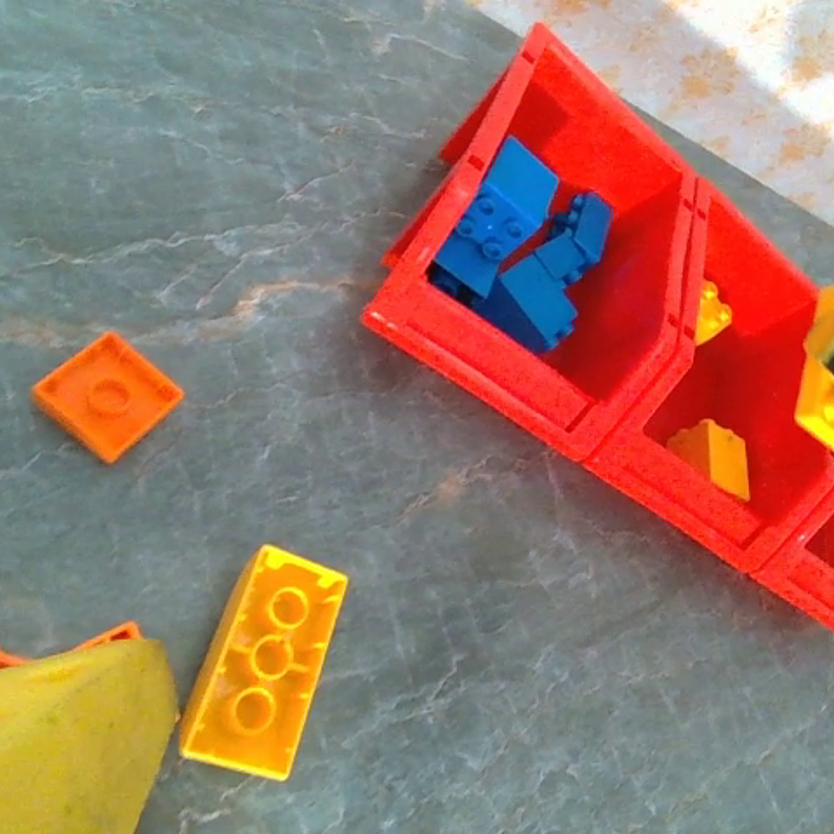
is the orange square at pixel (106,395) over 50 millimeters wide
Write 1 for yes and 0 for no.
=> 0
